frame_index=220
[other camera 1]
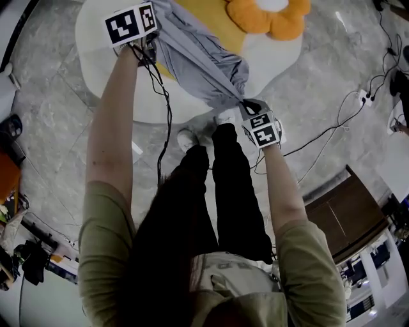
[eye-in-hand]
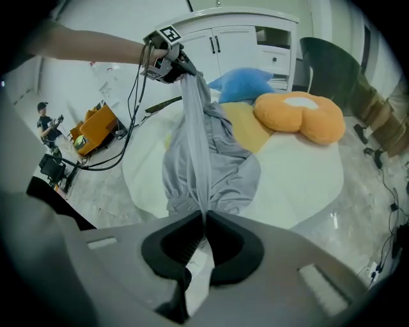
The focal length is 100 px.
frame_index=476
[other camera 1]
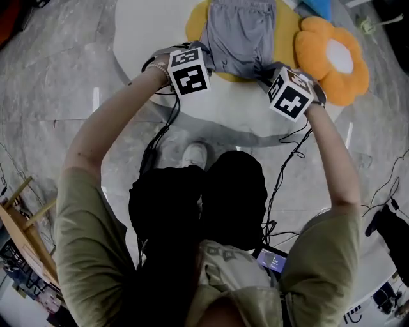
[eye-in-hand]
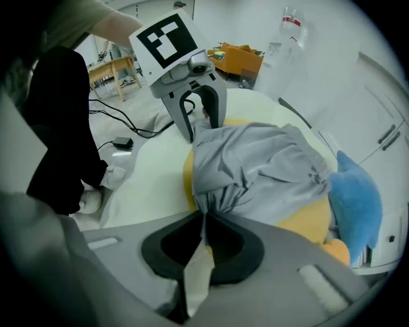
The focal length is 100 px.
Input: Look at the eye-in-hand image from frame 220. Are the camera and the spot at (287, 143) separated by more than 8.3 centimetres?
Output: Yes
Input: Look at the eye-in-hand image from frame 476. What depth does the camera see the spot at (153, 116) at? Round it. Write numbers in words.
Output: Fifty-nine centimetres
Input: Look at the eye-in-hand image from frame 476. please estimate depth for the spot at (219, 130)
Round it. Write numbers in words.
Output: Seventeen centimetres
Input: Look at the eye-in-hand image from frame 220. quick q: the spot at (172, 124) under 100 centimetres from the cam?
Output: Yes
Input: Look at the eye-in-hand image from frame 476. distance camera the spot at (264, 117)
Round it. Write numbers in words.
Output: Twenty-nine centimetres
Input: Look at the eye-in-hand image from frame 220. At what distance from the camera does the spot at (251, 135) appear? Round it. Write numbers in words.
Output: Twenty-four centimetres
